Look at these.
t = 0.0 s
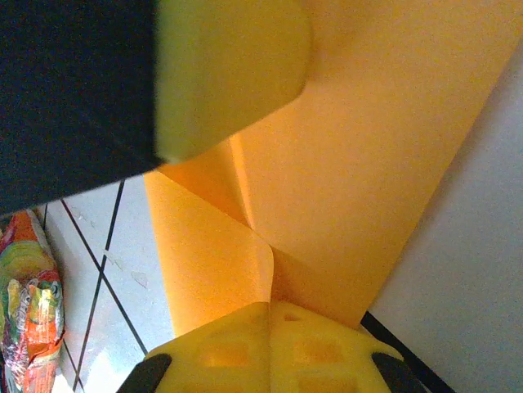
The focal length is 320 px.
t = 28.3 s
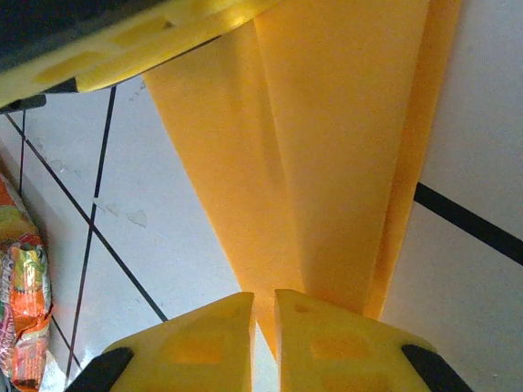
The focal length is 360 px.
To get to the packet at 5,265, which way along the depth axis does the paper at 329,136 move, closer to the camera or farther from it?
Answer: farther
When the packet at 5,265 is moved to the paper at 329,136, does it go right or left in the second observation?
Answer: right
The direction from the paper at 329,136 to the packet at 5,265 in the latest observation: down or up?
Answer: down
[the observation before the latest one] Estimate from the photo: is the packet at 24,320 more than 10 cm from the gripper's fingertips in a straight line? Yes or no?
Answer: Yes
